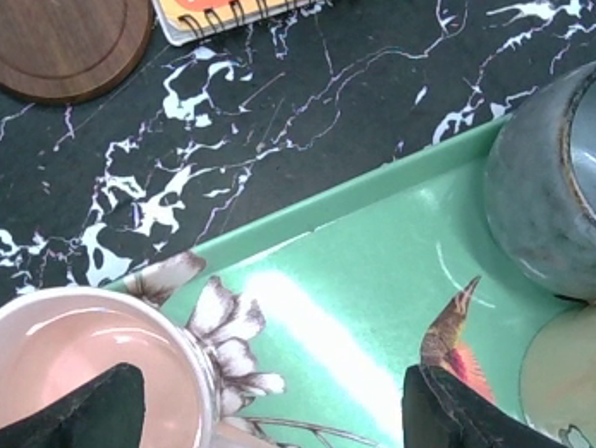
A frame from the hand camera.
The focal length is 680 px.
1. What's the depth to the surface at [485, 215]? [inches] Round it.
It's about 13 inches away.
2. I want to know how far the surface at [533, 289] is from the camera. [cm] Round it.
32 centimeters or so.
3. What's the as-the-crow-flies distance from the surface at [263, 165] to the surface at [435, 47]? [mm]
~106 millimeters
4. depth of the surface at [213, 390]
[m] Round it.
The depth is 0.30 meters.
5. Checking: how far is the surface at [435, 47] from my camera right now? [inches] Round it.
It's 14 inches away.
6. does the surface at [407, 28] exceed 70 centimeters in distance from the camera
no
